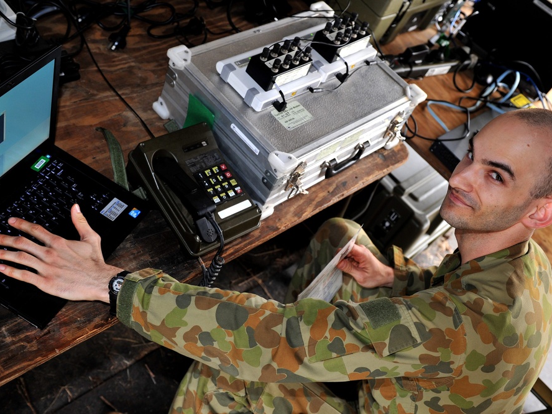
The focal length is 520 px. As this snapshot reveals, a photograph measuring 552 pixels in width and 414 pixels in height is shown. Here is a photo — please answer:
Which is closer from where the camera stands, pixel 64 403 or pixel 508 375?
pixel 508 375

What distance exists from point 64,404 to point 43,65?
1.19 meters

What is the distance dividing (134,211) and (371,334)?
62cm

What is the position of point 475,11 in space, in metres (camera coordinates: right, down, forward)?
(0.82, -0.81, 2.12)

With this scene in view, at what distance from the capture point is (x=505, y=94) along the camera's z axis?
2.06 m

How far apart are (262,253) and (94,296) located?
4.32 feet

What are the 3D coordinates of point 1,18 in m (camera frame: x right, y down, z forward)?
(-0.74, -0.51, 1.41)

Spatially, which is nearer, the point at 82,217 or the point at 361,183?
the point at 82,217

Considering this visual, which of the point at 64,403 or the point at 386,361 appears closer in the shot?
the point at 386,361

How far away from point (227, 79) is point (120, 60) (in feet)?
1.43

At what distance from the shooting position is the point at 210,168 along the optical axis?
1315 mm

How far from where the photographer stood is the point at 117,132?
4.74ft

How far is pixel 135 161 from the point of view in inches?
50.8

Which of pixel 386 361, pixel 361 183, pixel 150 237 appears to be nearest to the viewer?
pixel 386 361

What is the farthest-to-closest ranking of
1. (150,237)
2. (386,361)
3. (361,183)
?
(361,183) > (150,237) > (386,361)

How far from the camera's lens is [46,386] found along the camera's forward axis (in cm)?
177

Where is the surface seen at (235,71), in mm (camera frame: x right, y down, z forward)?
(-106, -360, 1377)

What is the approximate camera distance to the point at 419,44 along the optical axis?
210cm

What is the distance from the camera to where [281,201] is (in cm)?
147

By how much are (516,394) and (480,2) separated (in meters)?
1.59

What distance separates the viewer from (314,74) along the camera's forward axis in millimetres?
1459

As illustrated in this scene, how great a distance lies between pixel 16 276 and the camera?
104 centimetres

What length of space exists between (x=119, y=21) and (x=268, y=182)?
83 centimetres
